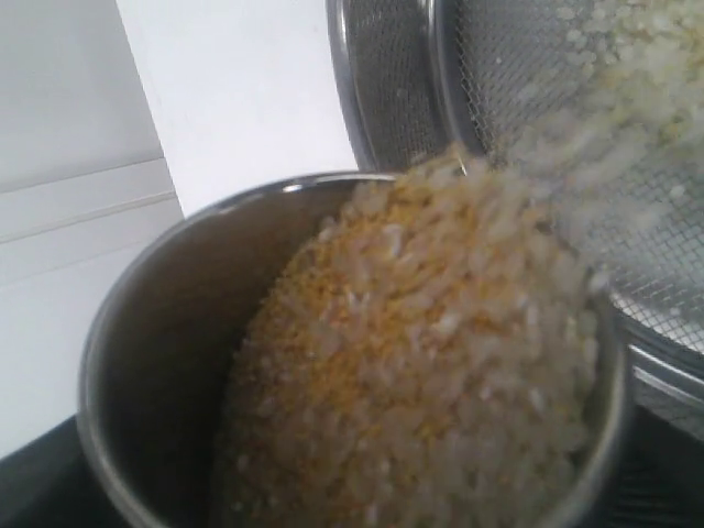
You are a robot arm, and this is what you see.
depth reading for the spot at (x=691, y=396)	13.2 centimeters
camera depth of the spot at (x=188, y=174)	44.1 centimeters
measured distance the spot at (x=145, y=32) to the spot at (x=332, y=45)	31.8 centimeters
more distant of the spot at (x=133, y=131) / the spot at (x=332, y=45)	the spot at (x=133, y=131)
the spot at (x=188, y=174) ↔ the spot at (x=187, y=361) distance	36.2 centimeters
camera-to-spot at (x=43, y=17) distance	75.9 centimeters
